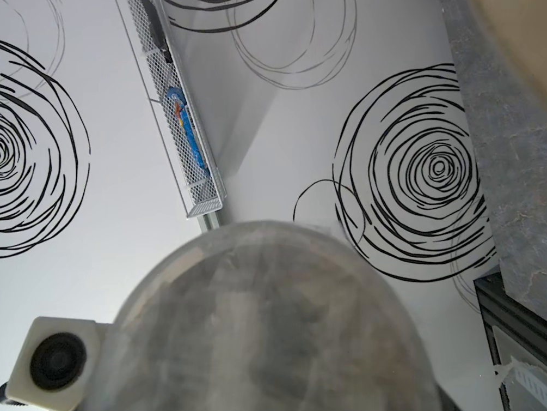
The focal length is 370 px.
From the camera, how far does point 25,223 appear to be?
0.565 m

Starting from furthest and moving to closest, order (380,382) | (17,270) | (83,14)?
(17,270) → (83,14) → (380,382)

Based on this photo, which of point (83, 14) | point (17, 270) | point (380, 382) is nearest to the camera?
point (380, 382)

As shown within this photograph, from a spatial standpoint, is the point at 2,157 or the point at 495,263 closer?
the point at 2,157

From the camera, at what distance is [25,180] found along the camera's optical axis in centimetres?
55.4

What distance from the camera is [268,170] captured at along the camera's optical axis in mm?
571

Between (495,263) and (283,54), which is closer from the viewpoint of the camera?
(283,54)

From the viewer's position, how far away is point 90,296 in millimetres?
588

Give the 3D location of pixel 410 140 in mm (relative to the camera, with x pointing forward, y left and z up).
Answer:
(571, -213, 95)

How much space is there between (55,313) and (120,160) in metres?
0.255

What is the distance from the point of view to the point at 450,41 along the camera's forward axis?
1.532 ft

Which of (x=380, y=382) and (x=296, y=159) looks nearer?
(x=380, y=382)

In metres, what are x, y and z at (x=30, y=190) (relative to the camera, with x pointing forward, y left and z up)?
(0.557, 0.378, 0.023)

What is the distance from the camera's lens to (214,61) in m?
0.538

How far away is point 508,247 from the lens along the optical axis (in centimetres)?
49.5

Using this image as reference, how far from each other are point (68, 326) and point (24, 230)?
49.2 centimetres

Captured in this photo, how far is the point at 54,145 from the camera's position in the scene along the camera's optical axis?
547 mm

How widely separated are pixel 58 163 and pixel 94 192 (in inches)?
2.68

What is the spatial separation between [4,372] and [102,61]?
49.5cm

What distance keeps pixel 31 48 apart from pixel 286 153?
1.345ft

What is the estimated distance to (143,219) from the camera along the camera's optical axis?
570 millimetres

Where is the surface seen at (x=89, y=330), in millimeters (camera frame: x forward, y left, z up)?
(176, 88, -55)

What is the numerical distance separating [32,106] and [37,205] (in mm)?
142
